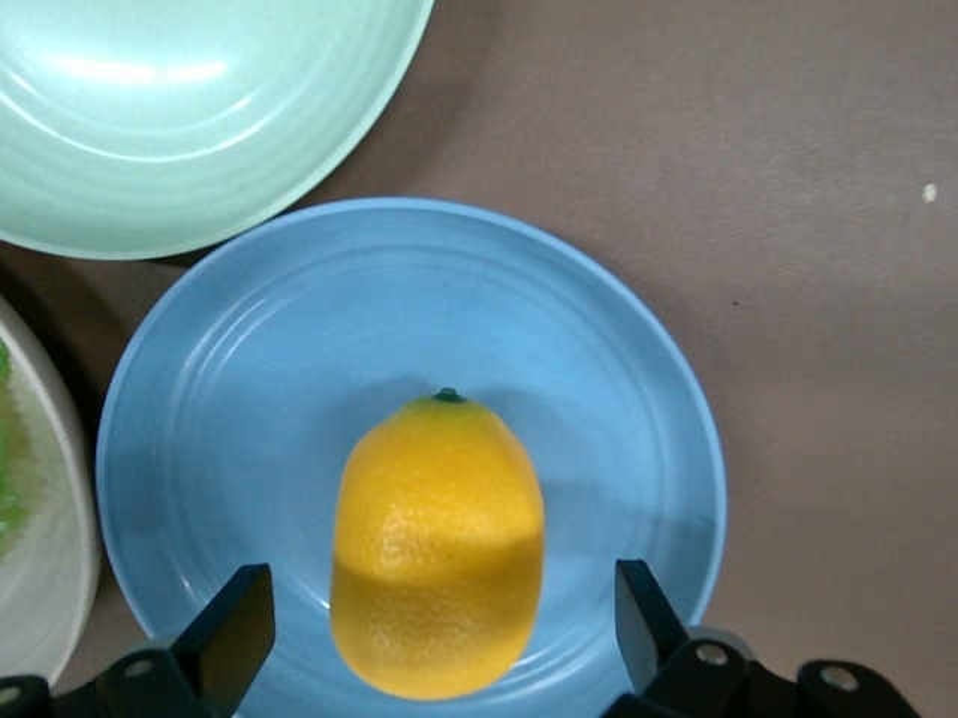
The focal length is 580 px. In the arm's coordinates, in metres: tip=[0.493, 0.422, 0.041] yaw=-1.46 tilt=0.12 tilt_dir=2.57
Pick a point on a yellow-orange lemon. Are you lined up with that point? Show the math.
Yellow-orange lemon: at (437, 546)
Where the gripper would land: (444, 572)
Error right in the picture ~ 0.001 m
Error up in the picture ~ 0.019 m
Picture right, in the arm's axes = (cos(yaw), sin(yaw)) = (cos(-1.46), sin(-1.46)) = (0.111, -0.994)
Picture up, in the arm's axes = (-sin(yaw), cos(yaw)) = (0.994, 0.111)
Move = error right * picture right + error up * picture up = 0.001 * (0.111, -0.994) + 0.019 * (0.994, 0.111) = (0.019, 0.001) m
Goal = tip + move = (0.493, 0.422) + (0.019, 0.001) = (0.512, 0.423) m
Length of the move = sqrt(0.019**2 + 0.001**2) = 0.019 m
Lined up (within 0.02 m)? 0.019 < 0.02, so yes
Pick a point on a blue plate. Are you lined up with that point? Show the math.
Blue plate: at (599, 374)
Where the gripper would land: (444, 572)
Error right in the picture ~ 0.045 m
Error up in the picture ~ 0.051 m
Picture right, in the arm's axes = (cos(yaw), sin(yaw)) = (cos(-1.46), sin(-1.46)) = (0.111, -0.994)
Picture up, in the arm's axes = (-sin(yaw), cos(yaw)) = (0.994, 0.111)
Move = error right * picture right + error up * picture up = 0.045 * (0.111, -0.994) + 0.051 * (0.994, 0.111) = (0.056, -0.039) m
Goal = tip + move = (0.493, 0.422) + (0.056, -0.039) = (0.549, 0.383) m
Length of the move = sqrt(0.056**2 + (-0.039)**2) = 0.068 m
Lined up (within 0.02 m)? 0.068 >= 0.02, so no
